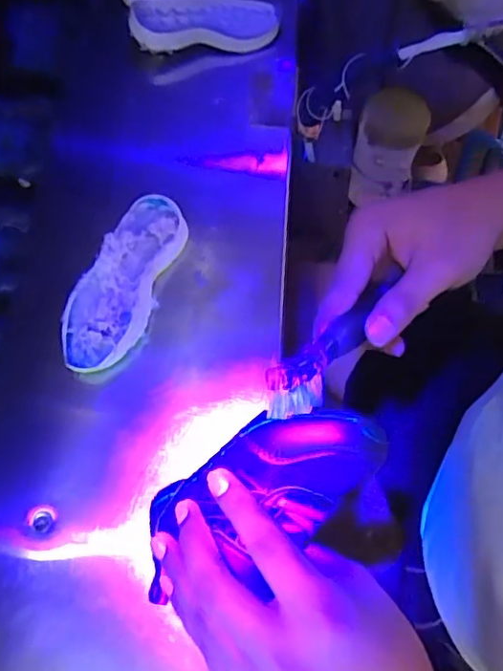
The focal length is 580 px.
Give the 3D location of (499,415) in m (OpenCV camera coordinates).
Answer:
(0.187, 0.061, 0.419)

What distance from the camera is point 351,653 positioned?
0.23 metres

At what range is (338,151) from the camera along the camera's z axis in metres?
0.68

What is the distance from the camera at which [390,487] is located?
59.8cm

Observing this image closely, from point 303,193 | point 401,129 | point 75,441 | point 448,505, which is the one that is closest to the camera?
point 448,505

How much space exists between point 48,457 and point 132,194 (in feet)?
1.07

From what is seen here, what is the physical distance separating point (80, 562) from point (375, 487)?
29.2 cm

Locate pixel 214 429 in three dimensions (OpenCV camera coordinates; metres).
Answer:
(-0.035, 0.098, 0.599)

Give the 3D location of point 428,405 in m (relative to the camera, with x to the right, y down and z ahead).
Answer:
(0.188, 0.075, 0.596)

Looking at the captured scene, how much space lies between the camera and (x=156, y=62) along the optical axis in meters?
0.67

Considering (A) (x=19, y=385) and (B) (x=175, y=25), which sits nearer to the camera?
(A) (x=19, y=385)

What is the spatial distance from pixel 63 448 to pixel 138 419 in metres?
0.07

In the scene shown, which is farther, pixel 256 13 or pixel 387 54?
pixel 256 13

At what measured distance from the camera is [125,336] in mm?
514

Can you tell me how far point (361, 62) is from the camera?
1.713 feet

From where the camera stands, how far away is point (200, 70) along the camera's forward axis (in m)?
0.67

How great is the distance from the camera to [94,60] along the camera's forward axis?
66.8cm

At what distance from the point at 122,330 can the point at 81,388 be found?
0.09 meters

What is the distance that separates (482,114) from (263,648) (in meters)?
0.80

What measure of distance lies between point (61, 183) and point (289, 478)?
519mm

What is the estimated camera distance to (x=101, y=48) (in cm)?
66.5

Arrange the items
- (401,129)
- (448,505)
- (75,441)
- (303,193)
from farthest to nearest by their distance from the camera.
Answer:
(303,193) > (401,129) > (75,441) > (448,505)

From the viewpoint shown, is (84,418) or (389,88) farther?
(389,88)
